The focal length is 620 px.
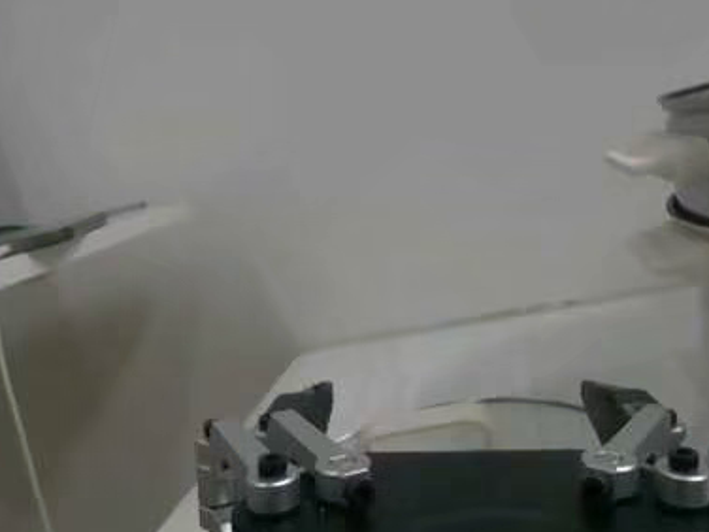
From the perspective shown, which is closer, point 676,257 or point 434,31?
point 676,257

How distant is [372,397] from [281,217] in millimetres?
269

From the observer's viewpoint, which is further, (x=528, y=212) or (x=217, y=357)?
(x=217, y=357)

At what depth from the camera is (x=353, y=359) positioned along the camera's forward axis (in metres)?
0.71

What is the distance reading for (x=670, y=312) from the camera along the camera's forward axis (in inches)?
23.67

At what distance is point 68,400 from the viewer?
2.962 feet

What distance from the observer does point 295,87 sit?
0.72m

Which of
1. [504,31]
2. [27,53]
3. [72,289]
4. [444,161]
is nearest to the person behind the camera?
[504,31]

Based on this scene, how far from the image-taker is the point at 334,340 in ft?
2.58

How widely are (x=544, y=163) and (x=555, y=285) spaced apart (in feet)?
0.47

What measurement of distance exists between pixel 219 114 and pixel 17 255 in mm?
379

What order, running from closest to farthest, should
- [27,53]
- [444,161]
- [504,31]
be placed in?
[504,31]
[444,161]
[27,53]

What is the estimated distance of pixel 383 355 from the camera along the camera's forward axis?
700mm

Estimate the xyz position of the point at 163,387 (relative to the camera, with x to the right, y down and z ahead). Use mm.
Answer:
(-252, 161, 863)

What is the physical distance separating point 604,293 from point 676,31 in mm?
291

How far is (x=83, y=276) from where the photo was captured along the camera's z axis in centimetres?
85.0

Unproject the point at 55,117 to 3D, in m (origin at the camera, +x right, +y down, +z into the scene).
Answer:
(-0.368, -0.184, 0.807)

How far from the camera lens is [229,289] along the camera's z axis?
805 mm

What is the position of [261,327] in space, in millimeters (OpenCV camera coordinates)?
(-116, 77, 807)

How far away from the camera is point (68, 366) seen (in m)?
0.89

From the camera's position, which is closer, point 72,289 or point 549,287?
point 549,287

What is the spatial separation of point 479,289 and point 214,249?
33.3cm

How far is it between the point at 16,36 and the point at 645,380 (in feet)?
2.65
